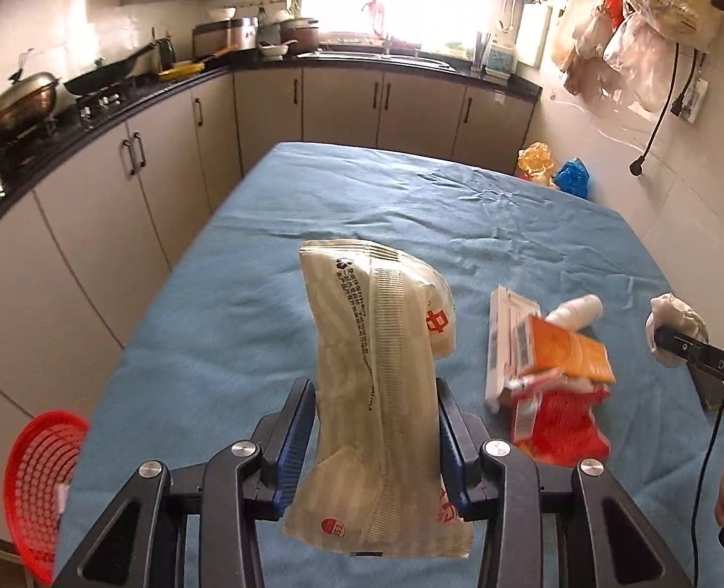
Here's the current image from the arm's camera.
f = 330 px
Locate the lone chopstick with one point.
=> not visible
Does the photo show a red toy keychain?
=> no
